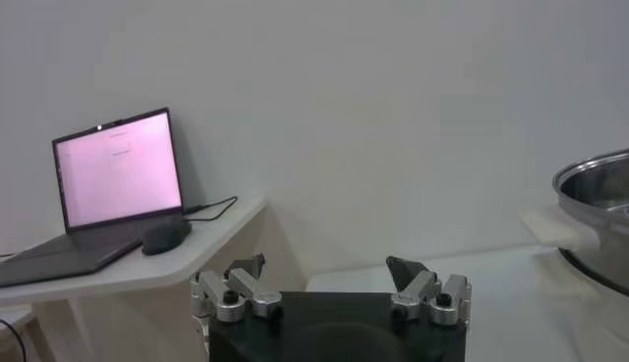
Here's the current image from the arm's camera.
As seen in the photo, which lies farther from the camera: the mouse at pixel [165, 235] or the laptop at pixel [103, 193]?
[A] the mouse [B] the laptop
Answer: [B] the laptop
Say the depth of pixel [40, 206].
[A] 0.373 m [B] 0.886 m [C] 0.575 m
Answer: [B] 0.886 m
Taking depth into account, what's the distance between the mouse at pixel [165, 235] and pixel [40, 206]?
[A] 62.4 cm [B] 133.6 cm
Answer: [A] 62.4 cm
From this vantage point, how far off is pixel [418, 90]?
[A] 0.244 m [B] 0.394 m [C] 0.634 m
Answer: [C] 0.634 m
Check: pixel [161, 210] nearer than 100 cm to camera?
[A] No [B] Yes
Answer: [B] Yes
